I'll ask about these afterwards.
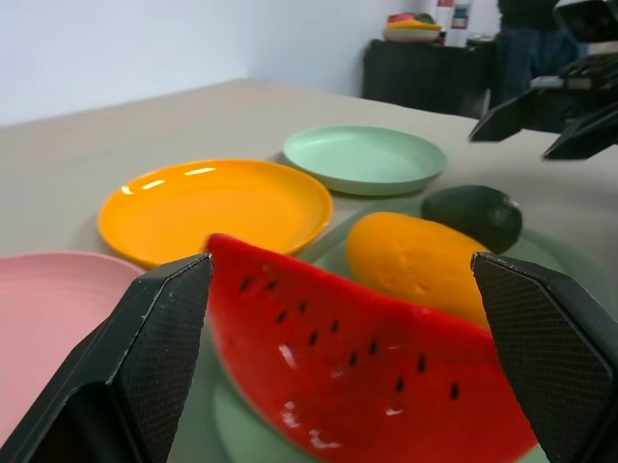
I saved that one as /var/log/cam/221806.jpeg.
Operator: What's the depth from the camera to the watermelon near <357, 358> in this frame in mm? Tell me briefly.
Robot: 148mm.
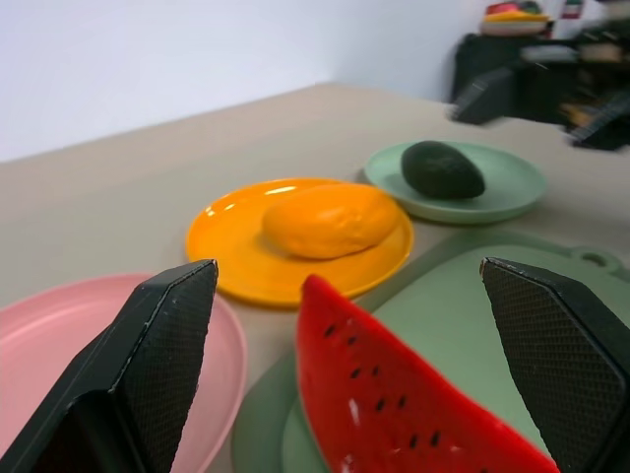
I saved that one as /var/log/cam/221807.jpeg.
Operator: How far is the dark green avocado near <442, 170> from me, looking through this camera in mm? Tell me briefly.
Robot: Roughly 380mm from the viewpoint.
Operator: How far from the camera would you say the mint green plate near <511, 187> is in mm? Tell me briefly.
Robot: It's 423mm away.
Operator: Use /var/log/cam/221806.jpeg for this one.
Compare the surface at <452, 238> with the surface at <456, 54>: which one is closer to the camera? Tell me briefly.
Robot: The surface at <452, 238> is in front.
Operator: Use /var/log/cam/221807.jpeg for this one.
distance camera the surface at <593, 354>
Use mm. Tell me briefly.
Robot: About 62mm from the camera.
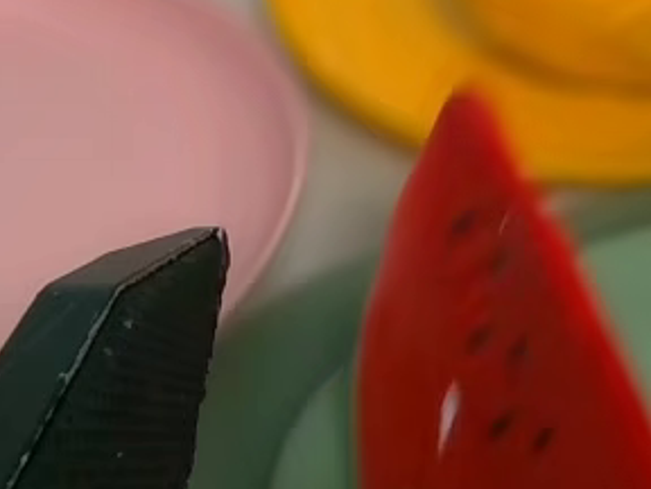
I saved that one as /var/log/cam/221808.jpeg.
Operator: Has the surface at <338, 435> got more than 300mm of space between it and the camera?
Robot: No
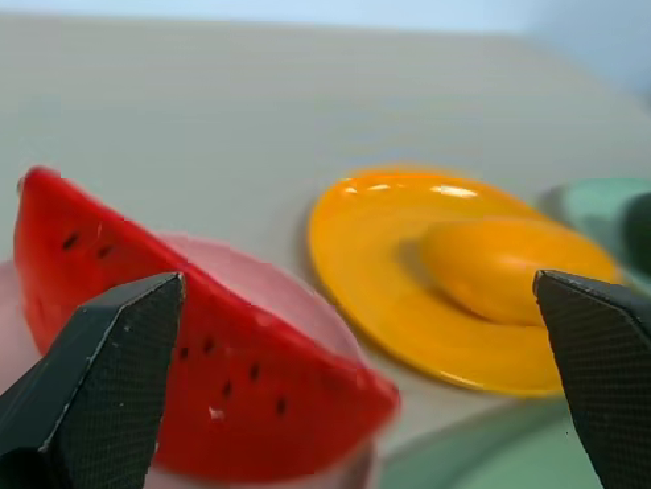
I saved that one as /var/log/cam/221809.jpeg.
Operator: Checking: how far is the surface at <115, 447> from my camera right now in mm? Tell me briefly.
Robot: It's 70mm away.
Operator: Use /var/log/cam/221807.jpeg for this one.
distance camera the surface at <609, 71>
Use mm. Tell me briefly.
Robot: Roughly 222mm.
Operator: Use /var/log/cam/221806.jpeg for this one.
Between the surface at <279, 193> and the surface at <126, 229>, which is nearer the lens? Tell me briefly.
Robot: The surface at <126, 229> is closer.
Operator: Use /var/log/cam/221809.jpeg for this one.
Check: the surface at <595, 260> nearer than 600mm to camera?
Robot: Yes
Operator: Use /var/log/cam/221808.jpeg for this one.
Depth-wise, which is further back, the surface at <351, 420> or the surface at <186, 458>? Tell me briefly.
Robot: The surface at <351, 420> is the more distant one.
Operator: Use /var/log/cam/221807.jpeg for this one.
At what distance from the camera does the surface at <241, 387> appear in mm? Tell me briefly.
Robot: I'd estimate 206mm.
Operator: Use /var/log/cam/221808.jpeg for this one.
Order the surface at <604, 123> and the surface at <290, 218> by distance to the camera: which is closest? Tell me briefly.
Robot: The surface at <290, 218> is the nearer one.
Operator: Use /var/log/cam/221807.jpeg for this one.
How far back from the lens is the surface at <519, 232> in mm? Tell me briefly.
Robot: Around 361mm.
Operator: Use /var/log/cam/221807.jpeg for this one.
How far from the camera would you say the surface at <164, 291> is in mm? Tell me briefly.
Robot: It's 74mm away.
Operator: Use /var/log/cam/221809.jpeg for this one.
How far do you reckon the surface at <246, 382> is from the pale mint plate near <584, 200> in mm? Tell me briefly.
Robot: They're about 355mm apart.
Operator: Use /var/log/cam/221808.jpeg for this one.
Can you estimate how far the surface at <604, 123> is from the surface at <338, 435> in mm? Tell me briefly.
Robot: It comes to 143mm.
